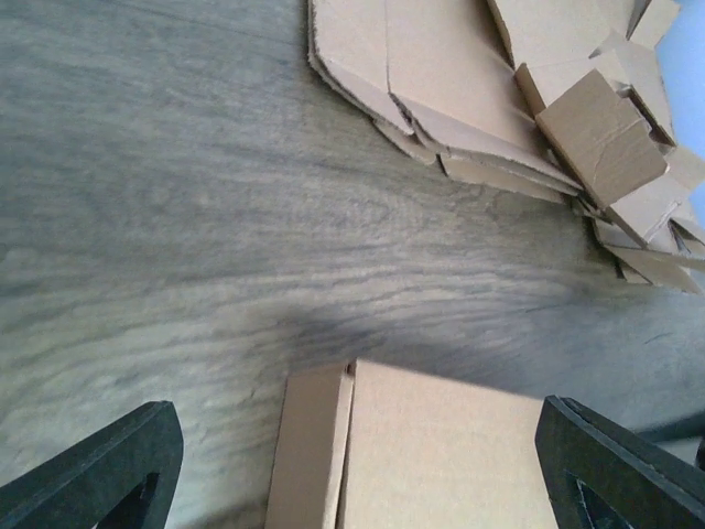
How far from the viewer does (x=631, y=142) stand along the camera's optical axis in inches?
11.59

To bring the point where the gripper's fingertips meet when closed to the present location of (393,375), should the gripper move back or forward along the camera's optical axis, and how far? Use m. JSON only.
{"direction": "forward", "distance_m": 0.086}

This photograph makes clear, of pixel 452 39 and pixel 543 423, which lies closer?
pixel 543 423

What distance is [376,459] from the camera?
0.547ft

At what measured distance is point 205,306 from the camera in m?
0.194

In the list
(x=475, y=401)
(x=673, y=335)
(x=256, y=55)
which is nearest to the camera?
(x=475, y=401)

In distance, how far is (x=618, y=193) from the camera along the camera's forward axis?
1.020 ft

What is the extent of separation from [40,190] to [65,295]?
1.71 inches

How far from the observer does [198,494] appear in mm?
175

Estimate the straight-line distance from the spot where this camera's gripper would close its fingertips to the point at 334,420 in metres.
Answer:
0.072

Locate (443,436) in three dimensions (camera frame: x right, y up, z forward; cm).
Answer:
(3.8, -7.4, 18.9)

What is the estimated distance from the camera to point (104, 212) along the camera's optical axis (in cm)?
18.0

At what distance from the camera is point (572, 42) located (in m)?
0.455

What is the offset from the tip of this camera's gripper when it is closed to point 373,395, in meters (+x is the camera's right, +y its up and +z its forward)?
(0.006, -0.016, 0.078)

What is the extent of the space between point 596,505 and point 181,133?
0.211 metres

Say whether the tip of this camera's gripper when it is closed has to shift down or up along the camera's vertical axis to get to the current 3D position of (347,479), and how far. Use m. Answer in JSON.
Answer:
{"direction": "down", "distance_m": 0.043}

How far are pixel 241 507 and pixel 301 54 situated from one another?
245mm

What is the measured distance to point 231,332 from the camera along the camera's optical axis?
198 millimetres

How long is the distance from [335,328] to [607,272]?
316 mm

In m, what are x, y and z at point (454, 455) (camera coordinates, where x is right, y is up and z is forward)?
(0.043, -0.083, 0.190)

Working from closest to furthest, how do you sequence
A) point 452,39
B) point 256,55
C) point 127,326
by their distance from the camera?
1. point 127,326
2. point 256,55
3. point 452,39

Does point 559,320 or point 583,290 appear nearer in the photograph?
point 559,320

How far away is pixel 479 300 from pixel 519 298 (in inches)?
1.81

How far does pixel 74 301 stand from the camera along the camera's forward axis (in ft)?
0.546

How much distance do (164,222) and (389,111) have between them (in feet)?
0.464

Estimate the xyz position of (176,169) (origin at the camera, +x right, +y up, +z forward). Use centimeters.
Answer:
(-8.4, 4.6, 20.1)

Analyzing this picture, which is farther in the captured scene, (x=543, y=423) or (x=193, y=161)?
(x=193, y=161)
